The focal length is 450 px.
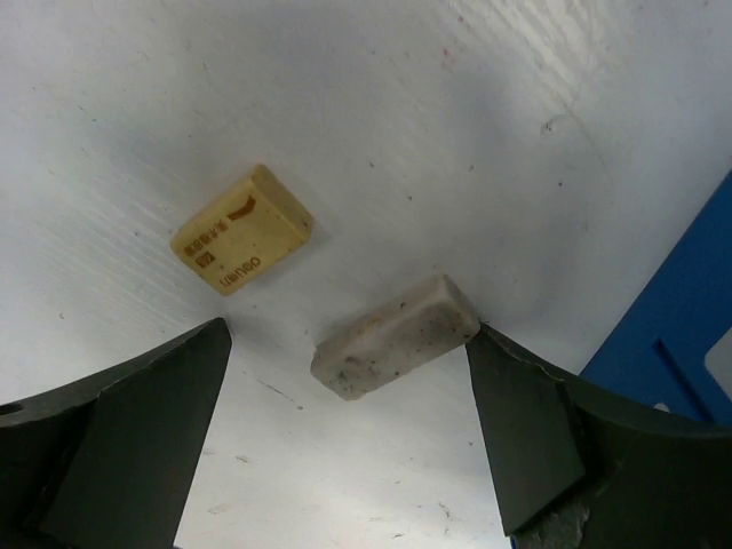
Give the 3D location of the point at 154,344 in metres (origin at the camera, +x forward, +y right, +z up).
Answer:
(0.158, -0.075, -0.023)

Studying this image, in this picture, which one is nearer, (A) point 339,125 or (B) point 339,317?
(A) point 339,125

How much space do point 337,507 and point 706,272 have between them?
19.0cm

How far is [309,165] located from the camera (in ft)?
0.378

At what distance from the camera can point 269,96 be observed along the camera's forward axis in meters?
0.105

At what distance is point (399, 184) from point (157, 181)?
65 mm

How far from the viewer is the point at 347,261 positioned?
13.3 cm

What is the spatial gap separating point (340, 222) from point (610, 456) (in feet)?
0.280

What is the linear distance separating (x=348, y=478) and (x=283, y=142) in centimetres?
15.9

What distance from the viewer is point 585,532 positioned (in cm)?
7.5

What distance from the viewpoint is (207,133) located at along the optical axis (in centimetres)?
11.1

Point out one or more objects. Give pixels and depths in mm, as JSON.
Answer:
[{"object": "dirty white eraser", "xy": [395, 334], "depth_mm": 136}, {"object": "yellow eraser", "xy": [241, 229], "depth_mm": 114}]

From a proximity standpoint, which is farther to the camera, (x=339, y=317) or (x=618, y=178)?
(x=339, y=317)

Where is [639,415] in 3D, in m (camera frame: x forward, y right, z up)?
(0.073, 0.045, -0.022)

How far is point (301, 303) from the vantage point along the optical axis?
0.471 feet

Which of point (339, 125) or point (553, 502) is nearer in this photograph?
point (553, 502)

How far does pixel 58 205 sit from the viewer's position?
124mm

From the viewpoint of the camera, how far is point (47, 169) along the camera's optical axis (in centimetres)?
11.8
